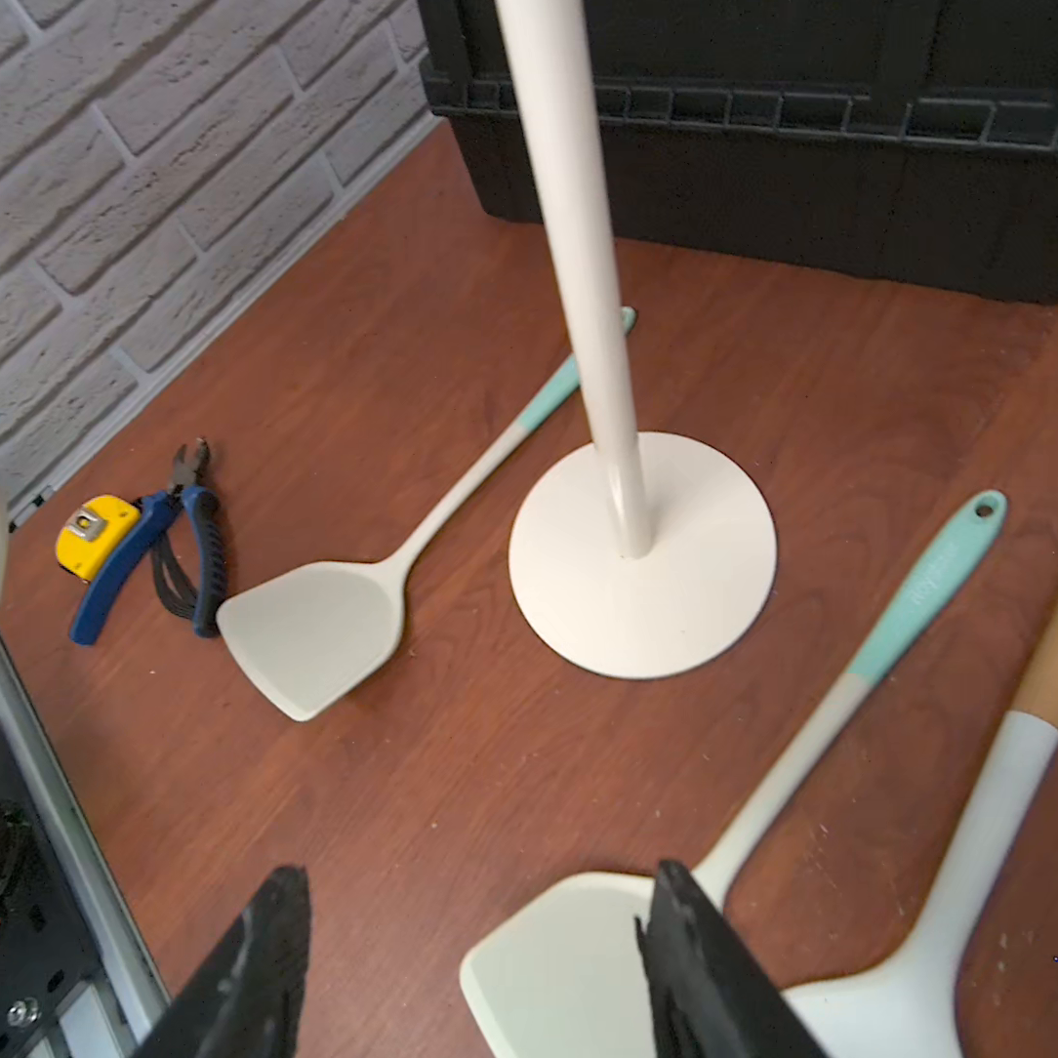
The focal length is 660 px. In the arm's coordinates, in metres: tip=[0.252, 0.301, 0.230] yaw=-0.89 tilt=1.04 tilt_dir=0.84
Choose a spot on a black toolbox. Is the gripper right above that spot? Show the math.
Black toolbox: at (932, 119)
Going straight down, the gripper lands at: (619, 948)
Gap right in the picture: about 0.182 m
Gap up in the picture: about 0.301 m
Picture right, in the arm's axes = (cos(yaw), sin(yaw)) = (cos(-0.89), sin(-0.89)) = (0.629, -0.777)
Picture up, in the arm's axes = (-sin(yaw), cos(yaw)) = (0.777, 0.629)
Move = gap right * picture right + gap up * picture up = 0.182 * (0.629, -0.777) + 0.301 * (0.777, 0.629) = (0.348, 0.048) m
Goal = tip + move = (0.252, 0.301) + (0.348, 0.048) = (0.600, 0.349) m
Distance to move = sqrt(0.348^2 + 0.048^2) = 0.351 m
Lined up (within 0.02 m)? 0.351 >= 0.02, so no
